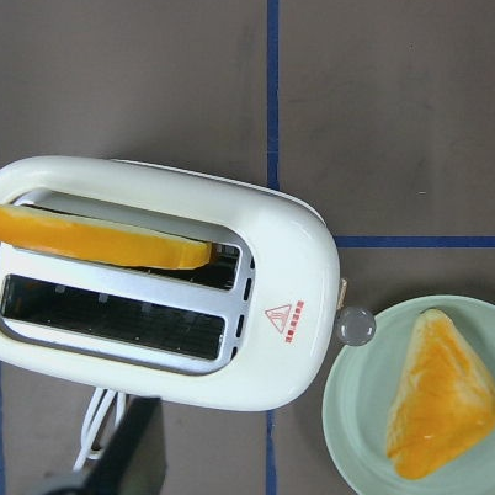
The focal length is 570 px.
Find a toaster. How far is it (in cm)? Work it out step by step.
Location: (227, 334)
Opposite edges: (125, 391), (170, 168)
Size in the image = sqrt((170 - 125)^2 + (391 - 168)^2) = 227 px
Real size ≈ 13.3 cm
Depth = focal length * real size / size in the image = 570 * 13.3 / 227 = 33.4 cm
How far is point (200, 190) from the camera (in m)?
0.333
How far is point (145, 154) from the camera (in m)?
0.487
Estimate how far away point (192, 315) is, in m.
0.358
